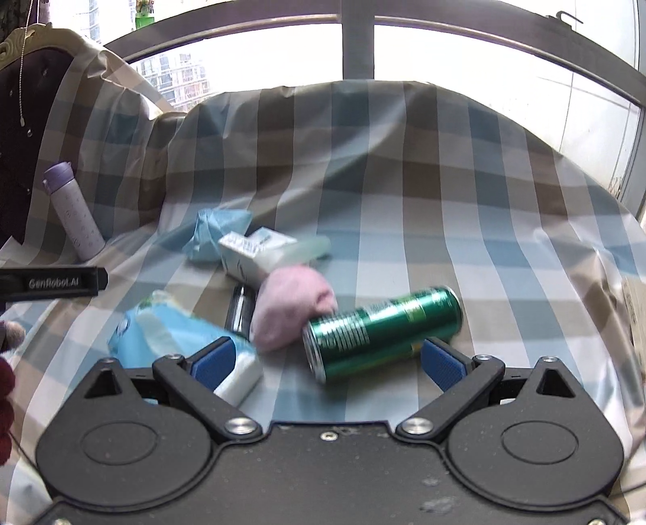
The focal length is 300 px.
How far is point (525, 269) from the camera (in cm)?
35.2
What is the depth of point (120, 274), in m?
0.367
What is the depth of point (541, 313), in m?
0.292
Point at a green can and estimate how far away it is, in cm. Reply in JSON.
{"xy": [384, 332], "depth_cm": 23.8}
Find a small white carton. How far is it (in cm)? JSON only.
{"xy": [250, 250], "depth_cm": 32.5}
